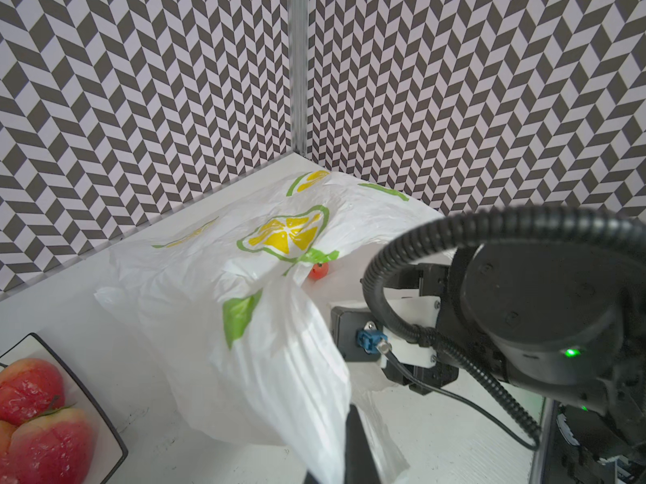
Need to know if point <454, 207> is further from the camera than point <47, 138>.
yes
Which is the far one, point <18, 140> or point <357, 418>?
point <18, 140>
Tell me how far into the scene point <119, 444> sits, measured from the camera.
11 inches
how far away is point <420, 129> from the camera in this shot
23 inches
distance camera point <433, 304>
7 inches
Tell me how far it is between point <119, 444> and point <357, 418>.
14 inches
